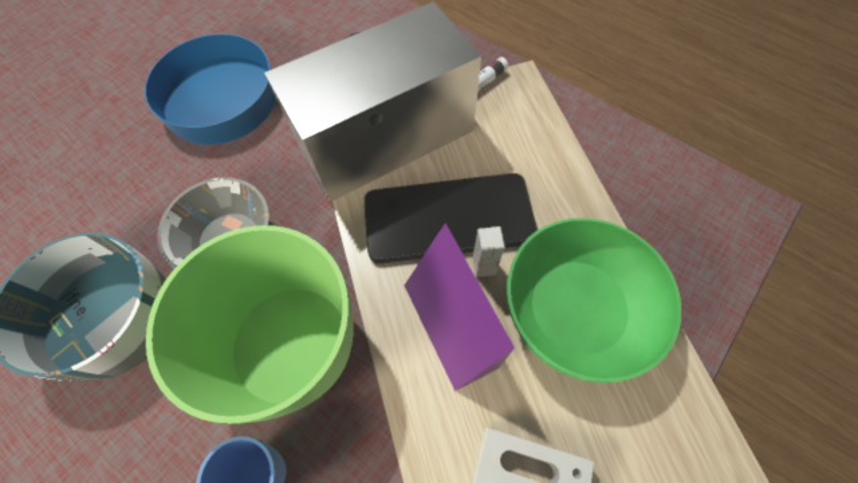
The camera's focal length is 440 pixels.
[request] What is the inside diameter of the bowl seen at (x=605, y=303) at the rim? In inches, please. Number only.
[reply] 5
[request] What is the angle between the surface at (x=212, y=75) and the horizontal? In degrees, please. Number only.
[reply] 0
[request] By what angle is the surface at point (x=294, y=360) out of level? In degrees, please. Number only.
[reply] 0
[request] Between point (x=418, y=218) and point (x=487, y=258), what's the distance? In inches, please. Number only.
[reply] 3
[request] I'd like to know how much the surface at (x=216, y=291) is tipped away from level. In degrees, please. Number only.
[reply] 81
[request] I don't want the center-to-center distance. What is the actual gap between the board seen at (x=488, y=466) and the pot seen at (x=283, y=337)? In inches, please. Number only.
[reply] 4
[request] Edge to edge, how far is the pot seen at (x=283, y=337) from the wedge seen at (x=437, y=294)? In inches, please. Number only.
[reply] 2
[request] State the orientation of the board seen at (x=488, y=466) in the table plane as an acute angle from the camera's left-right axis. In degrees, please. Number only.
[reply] 17
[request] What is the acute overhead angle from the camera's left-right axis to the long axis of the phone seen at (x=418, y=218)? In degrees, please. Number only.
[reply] 7
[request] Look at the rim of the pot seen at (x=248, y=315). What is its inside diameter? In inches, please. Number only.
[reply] 4
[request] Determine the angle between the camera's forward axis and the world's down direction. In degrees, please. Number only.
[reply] 25
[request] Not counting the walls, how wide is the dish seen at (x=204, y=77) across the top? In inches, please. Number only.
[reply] 5
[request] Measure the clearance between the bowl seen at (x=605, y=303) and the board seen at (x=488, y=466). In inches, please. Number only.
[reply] 2
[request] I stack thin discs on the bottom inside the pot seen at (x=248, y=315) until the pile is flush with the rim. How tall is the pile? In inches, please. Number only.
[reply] 3
